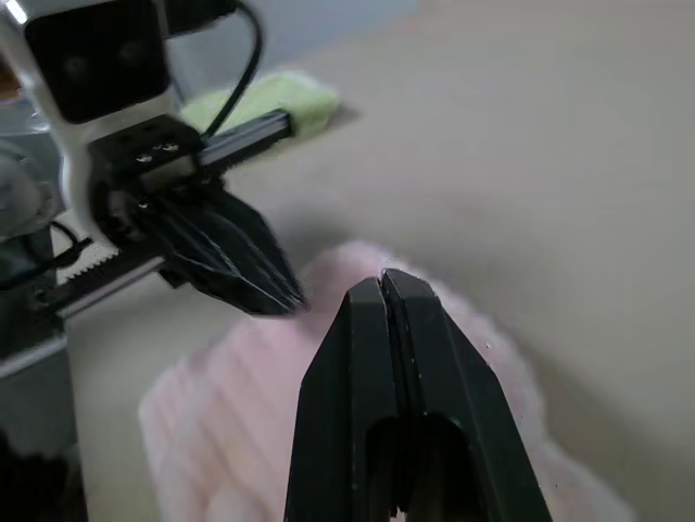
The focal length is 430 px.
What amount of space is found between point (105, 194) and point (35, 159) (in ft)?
0.33

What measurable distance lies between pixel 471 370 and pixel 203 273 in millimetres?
97

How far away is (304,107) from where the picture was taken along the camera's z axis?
42.8 cm

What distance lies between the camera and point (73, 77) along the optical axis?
0.449ft

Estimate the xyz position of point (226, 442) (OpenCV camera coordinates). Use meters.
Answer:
(-0.047, 0.074, 0.173)

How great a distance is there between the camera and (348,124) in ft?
1.44

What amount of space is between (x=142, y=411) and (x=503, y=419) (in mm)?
198

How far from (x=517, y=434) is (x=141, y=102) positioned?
163 mm

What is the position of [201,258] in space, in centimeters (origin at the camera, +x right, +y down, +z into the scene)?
(-4.5, -0.1, 13.6)

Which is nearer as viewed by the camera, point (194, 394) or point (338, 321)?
point (338, 321)

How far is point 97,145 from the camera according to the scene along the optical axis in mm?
154

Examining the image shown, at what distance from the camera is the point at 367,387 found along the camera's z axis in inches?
2.42

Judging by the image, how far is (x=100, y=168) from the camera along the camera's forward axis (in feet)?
0.50

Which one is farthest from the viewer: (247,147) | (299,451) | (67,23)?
(247,147)

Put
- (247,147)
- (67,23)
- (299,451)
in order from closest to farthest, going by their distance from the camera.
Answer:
(299,451)
(67,23)
(247,147)

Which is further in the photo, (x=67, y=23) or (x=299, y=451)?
(x=67, y=23)

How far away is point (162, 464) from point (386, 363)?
0.15 meters

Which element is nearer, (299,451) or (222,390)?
(299,451)

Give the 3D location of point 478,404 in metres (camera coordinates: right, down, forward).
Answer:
(0.019, 0.020, 0.060)

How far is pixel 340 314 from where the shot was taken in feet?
0.25

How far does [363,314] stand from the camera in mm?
74

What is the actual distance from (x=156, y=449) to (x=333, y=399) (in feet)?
0.52

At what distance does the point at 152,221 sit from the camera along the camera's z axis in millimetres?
152
